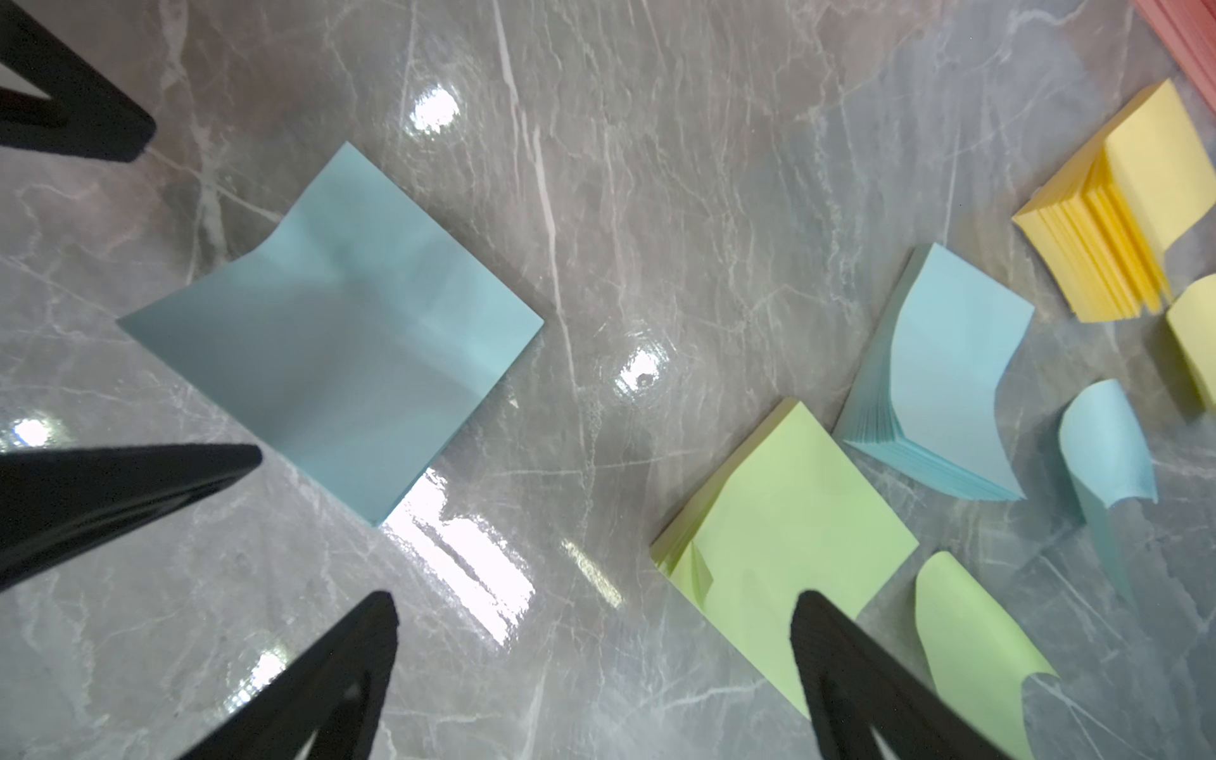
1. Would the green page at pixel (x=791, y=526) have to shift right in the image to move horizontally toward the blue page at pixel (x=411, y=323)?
no
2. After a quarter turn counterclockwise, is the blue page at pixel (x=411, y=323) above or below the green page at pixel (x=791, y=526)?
below
